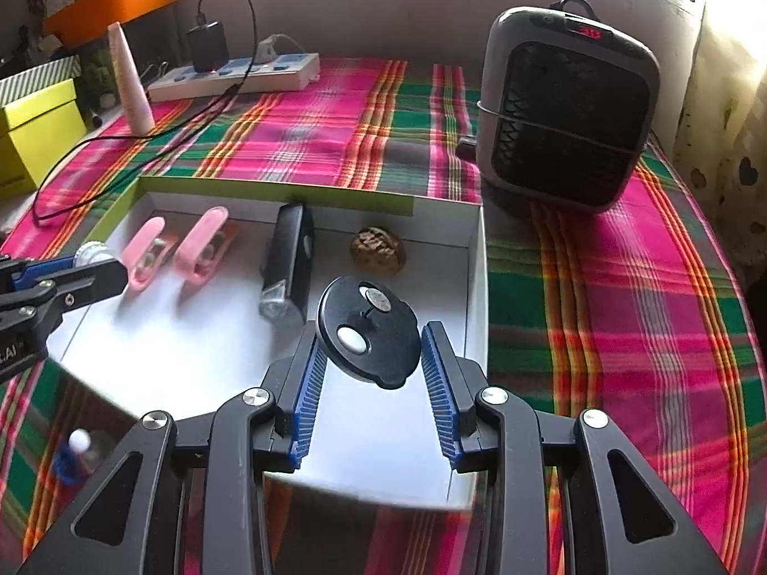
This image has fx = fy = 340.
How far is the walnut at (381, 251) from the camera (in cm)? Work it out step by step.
Physical span ≈ 2.9 cm
Edge pixels: (350, 251), (405, 251)
Apparent span = 405 - 350 = 55 px
Distance from the camera = focal length · physical span / apparent span = 340 · 2.9 / 55 = 17.9 cm
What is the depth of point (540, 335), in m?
0.163
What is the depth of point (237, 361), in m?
0.157
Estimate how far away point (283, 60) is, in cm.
38.6
